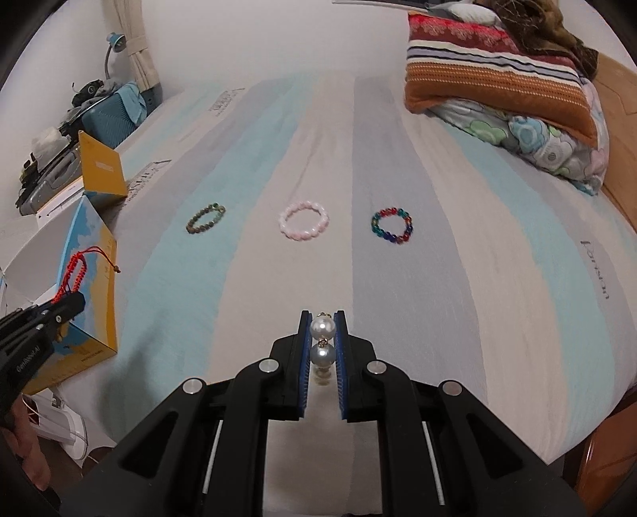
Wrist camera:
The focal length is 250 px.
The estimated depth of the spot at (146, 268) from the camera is 30 cm.
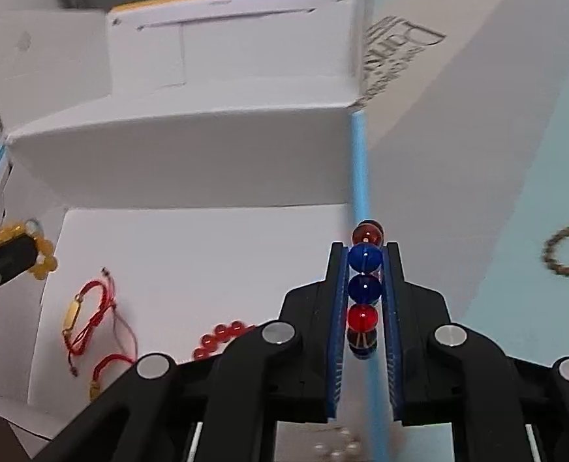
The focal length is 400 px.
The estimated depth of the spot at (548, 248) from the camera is 30 cm.
